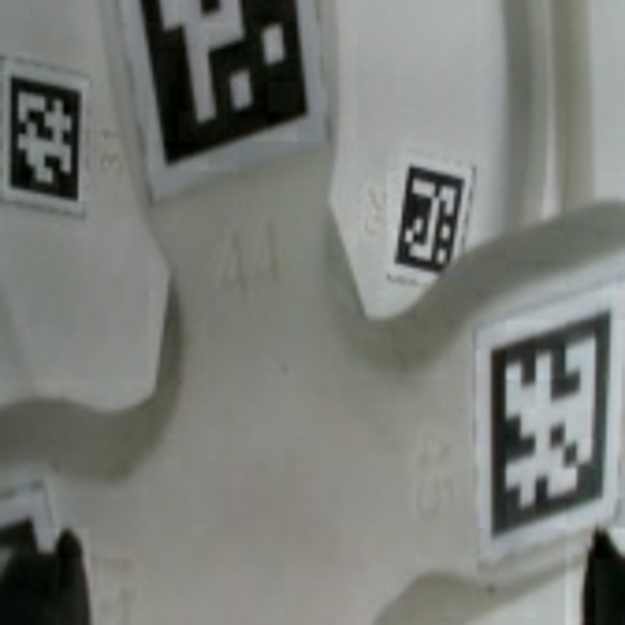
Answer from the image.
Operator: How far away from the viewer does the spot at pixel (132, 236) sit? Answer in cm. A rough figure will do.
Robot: In this image, the depth of the spot at pixel (132, 236) is roughly 19 cm.
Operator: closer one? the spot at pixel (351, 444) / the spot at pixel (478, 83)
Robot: The spot at pixel (351, 444) and the spot at pixel (478, 83) differ in depth, and the closer of them is the spot at pixel (351, 444).
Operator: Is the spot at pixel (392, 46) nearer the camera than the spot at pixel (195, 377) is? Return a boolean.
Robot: False
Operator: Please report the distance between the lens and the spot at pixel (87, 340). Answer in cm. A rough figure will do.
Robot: Along the camera's viewing axis, the spot at pixel (87, 340) is 20 cm out.
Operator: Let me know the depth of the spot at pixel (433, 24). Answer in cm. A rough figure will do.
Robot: The camera depth at the spot at pixel (433, 24) is 19 cm.
